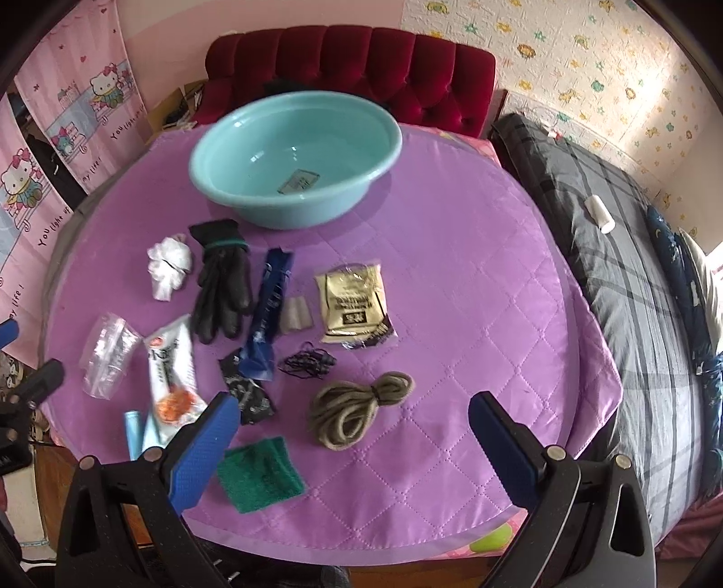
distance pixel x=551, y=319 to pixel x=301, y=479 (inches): 14
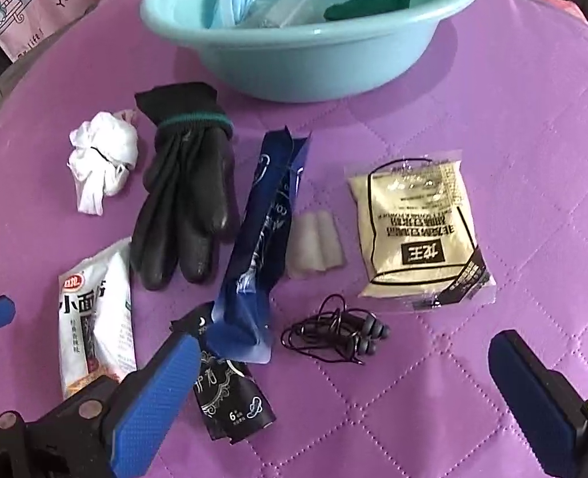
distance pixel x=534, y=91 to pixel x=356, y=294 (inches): 9
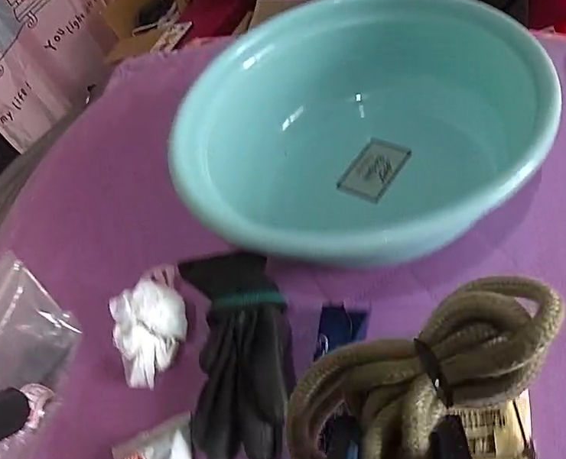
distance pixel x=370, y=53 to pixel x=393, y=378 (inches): 14
